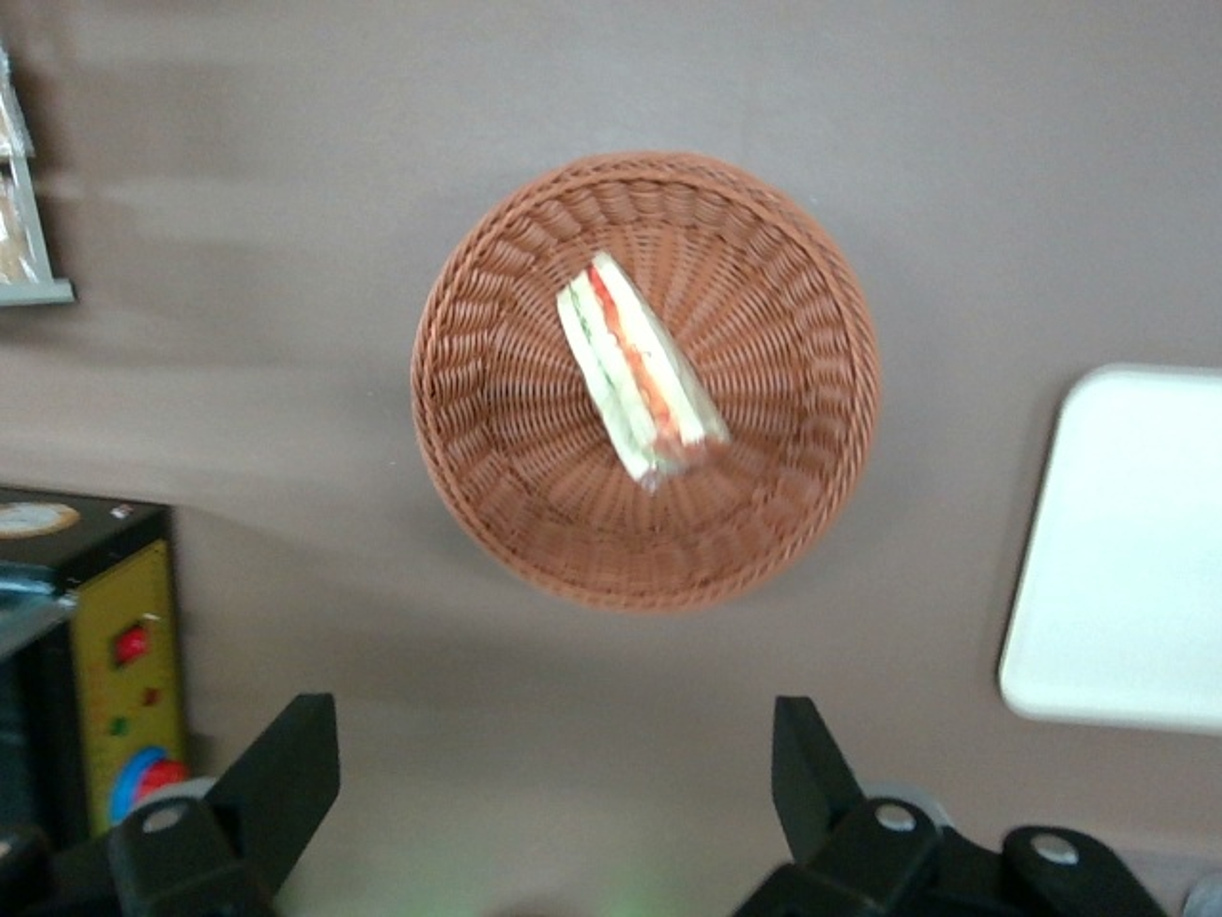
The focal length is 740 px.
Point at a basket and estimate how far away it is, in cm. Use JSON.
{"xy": [499, 480], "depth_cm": 51.8}
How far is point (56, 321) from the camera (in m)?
0.524
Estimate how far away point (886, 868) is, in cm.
9.3
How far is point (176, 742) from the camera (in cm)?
59.7
